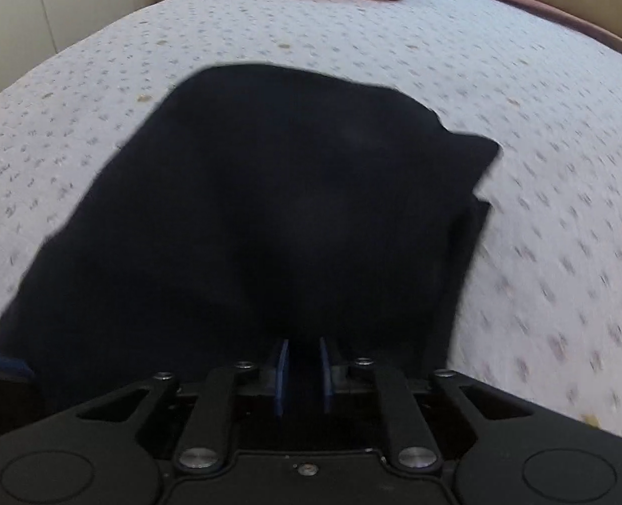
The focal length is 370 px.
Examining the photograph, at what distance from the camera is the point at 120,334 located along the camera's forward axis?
131 mm

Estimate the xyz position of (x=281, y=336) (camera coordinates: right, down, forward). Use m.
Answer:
(-0.011, 0.031, 0.136)

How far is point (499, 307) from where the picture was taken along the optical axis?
209 millimetres

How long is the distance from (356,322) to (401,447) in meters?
0.08

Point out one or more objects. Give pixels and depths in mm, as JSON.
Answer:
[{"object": "garment", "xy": [280, 220], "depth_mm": 145}, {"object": "bedspread", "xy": [555, 135], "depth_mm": 358}]

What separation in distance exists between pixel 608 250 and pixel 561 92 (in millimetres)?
364

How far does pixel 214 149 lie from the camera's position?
16.3cm

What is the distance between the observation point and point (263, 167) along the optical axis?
15.8cm

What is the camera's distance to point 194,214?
15.1 centimetres

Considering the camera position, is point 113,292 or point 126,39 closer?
point 113,292

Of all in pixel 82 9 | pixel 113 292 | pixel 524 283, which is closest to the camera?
pixel 113 292

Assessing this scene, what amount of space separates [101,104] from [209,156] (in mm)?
329

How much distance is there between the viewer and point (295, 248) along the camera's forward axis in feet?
0.46

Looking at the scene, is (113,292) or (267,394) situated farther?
(113,292)

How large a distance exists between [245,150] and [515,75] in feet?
1.71

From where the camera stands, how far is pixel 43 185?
28.5cm

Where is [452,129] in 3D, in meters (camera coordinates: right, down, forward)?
(0.140, -0.123, 0.339)

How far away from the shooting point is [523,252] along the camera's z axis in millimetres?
237
